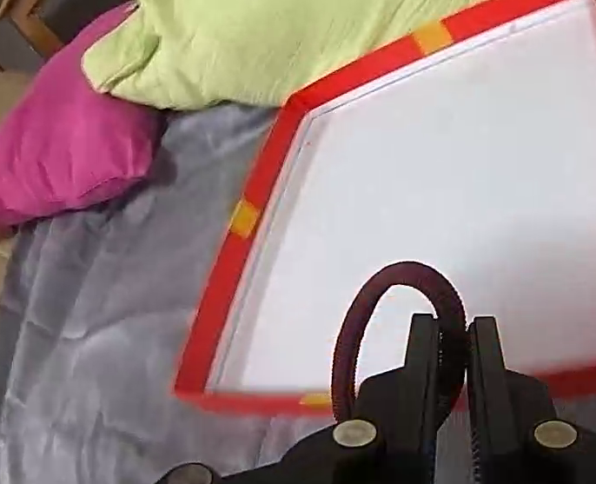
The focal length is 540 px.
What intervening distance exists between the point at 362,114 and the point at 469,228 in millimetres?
179

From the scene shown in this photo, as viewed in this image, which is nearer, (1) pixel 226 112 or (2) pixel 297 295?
(2) pixel 297 295

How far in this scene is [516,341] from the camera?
0.642 ft

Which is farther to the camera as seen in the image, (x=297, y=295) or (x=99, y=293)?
(x=99, y=293)

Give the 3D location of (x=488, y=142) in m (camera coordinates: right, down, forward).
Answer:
(0.103, -0.055, 0.274)

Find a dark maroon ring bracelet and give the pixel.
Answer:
[389, 277]

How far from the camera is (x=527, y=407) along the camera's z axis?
0.296 ft

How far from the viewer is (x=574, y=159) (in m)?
0.222

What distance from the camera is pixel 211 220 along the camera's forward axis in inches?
19.39

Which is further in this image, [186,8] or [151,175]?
[151,175]

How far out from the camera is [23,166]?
2.265ft

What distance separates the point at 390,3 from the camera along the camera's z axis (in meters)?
0.380

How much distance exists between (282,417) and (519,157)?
7.27 inches

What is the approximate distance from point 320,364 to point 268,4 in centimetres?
30.8

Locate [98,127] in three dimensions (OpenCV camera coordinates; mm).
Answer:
(-262, -136, 641)

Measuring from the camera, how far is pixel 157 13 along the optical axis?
50.7 cm

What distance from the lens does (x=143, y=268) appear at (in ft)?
1.803
